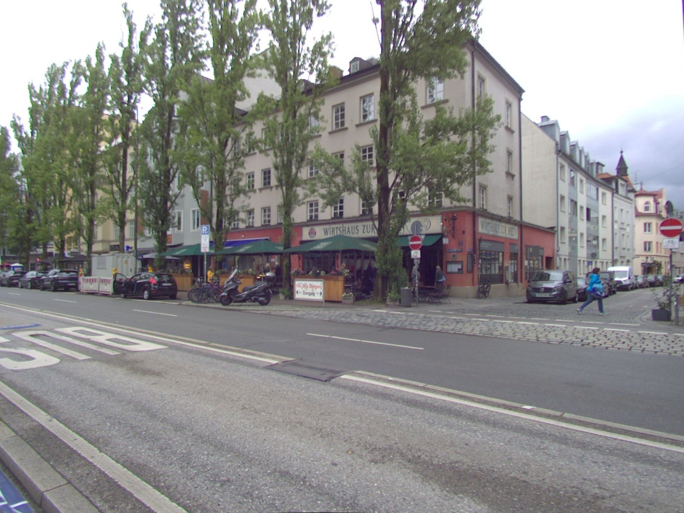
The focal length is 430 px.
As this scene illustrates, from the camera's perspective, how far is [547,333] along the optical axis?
10318 mm

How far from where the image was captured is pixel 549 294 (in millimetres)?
22738

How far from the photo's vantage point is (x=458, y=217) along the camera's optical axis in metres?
23.1

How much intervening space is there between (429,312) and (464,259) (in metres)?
8.35

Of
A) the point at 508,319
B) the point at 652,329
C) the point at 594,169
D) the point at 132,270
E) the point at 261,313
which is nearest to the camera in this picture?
the point at 652,329

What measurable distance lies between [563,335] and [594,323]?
2679 mm

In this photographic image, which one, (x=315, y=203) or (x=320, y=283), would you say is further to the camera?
(x=315, y=203)

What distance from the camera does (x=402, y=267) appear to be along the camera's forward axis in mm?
19339

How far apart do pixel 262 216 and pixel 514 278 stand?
61.3 feet

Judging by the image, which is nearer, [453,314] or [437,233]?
[453,314]

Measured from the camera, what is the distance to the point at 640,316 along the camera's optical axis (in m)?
14.9

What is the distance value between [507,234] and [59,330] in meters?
25.3

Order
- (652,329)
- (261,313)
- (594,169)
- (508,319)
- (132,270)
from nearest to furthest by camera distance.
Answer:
1. (652,329)
2. (508,319)
3. (261,313)
4. (132,270)
5. (594,169)

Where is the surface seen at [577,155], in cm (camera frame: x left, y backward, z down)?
(-2497, -4640, -1038)

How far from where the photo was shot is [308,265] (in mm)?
31660

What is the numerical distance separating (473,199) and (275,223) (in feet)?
49.3

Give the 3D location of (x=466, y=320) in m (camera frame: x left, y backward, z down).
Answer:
(-3.67, -12.76, 1.84)

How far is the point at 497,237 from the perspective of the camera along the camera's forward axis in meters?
26.4

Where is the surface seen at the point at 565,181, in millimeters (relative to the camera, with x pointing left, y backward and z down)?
(-20617, -40320, -6765)

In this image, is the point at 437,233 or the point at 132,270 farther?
the point at 132,270

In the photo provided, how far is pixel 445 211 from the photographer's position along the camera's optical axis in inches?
925

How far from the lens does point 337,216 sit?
2836 centimetres

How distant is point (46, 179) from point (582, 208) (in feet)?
185
